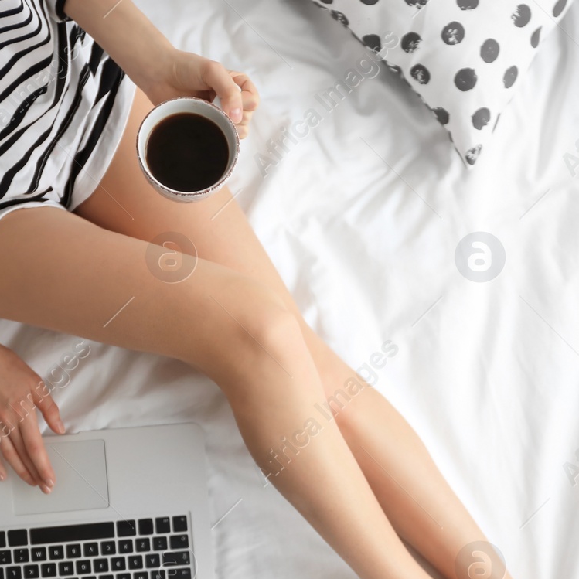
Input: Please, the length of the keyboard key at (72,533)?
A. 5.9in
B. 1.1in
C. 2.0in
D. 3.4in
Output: D. 3.4in
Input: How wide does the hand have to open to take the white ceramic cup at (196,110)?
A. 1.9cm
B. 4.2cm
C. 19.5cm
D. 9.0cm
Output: D. 9.0cm
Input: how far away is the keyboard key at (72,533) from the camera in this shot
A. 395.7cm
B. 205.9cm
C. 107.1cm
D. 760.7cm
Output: C. 107.1cm
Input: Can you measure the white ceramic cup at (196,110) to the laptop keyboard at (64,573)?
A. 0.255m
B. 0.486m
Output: B. 0.486m
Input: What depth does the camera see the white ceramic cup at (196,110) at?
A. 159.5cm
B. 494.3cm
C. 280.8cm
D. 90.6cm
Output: D. 90.6cm
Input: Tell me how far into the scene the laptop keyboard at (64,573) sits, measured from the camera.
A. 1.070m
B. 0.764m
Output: A. 1.070m
